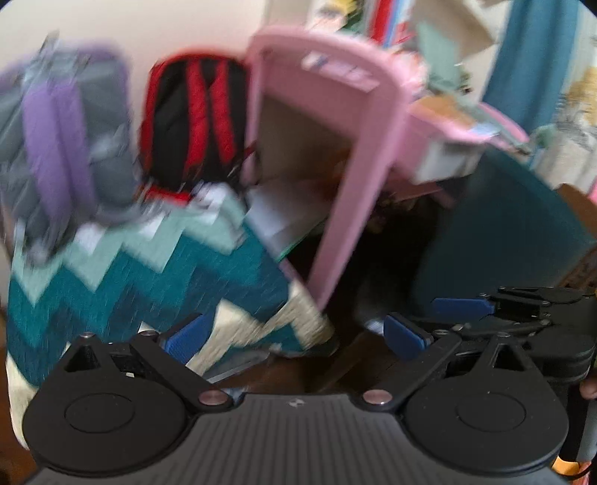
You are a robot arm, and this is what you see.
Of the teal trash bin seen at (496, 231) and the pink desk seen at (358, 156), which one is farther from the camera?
The pink desk.
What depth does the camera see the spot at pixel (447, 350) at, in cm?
~7.8 cm.
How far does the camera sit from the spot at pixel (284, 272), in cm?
~54.6 cm.
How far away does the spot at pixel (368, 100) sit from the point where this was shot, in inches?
~15.5 in.
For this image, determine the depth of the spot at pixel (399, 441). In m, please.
~0.044 m.
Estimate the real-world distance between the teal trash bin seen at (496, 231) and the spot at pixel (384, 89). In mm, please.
~247 mm.
